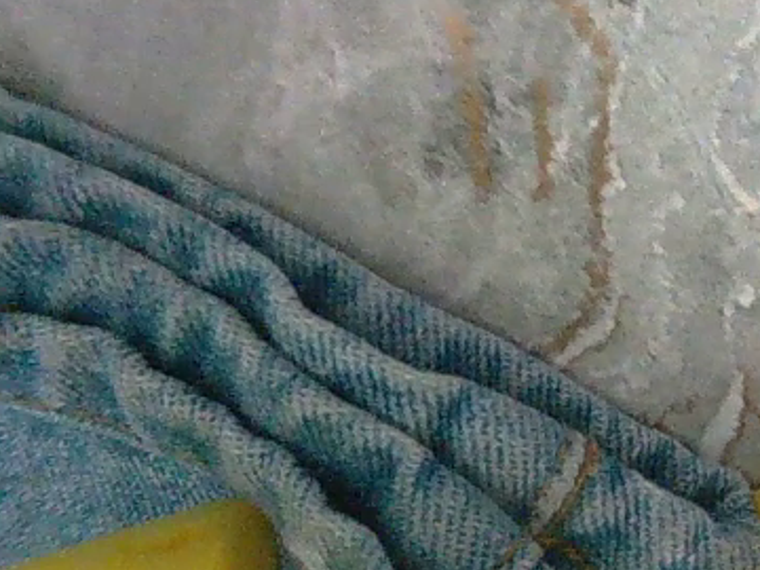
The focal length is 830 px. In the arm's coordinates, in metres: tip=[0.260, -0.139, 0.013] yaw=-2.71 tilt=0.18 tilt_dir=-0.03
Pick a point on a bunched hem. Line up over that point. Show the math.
Bunched hem: pixel (454, 495)
Going straight down, the gripper lands at: (508, 532)
Offset right in the picture ≈ -0.003 m
Offset up in the picture ≈ 0.016 m
Picture right, in the arm's axes = (cos(yaw), sin(yaw)) = (cos(-2.71), sin(-2.71)) = (-0.908, -0.418)
Picture up, in the arm's axes = (-sin(yaw), cos(yaw)) = (0.418, -0.908)
Move = offset right × picture right + offset up × picture up = -0.003 × (-0.908, -0.418) + 0.016 × (0.418, -0.908) = (0.009, -0.013) m
Goal = tip + move = (0.260, -0.139) + (0.009, -0.013) = (0.269, -0.152) m
Distance to move = √(0.009² + (-0.013)²) = 0.016 m
Lined up before the move (within 0.02 m)? 0.016 < 0.02, so yes
